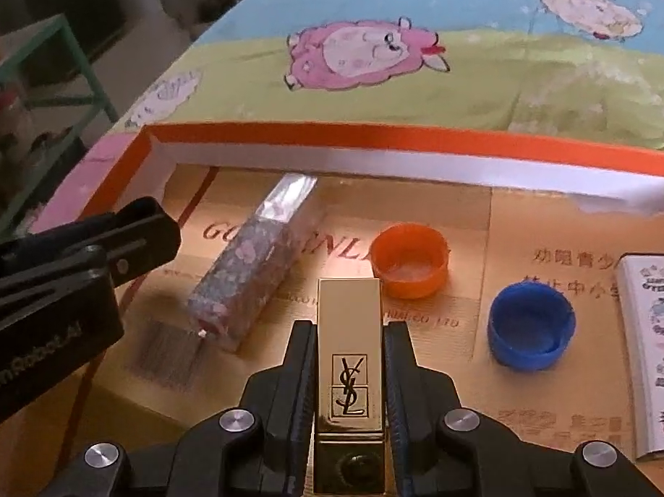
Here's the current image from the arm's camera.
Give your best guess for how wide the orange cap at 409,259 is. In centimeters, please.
Approximately 3.0 centimeters.
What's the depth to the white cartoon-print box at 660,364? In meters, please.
Close to 0.118 meters.
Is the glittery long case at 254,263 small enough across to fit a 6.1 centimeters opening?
yes
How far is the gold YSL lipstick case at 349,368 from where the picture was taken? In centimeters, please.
About 10.9 centimeters from the camera.
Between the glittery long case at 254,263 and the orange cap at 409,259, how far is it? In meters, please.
Estimated: 0.060 meters.
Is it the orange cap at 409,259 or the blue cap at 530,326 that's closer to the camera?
Looks like the blue cap.
